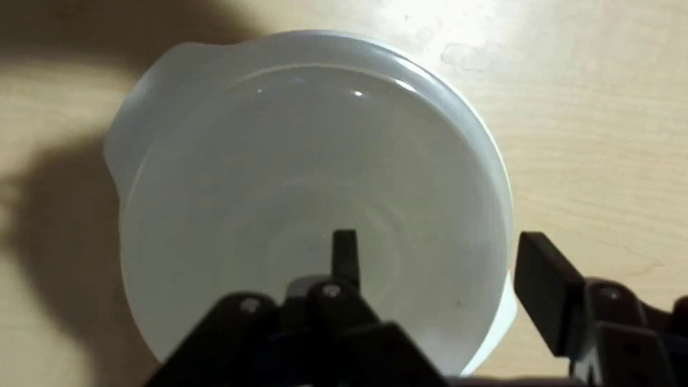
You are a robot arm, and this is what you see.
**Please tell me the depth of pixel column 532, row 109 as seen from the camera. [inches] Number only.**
14.0

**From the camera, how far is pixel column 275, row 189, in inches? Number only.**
8.6

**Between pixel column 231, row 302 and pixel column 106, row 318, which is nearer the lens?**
pixel column 231, row 302

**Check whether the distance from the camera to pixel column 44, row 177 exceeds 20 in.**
no

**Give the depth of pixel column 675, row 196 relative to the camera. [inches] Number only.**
14.7

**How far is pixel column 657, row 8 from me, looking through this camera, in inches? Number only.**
13.5

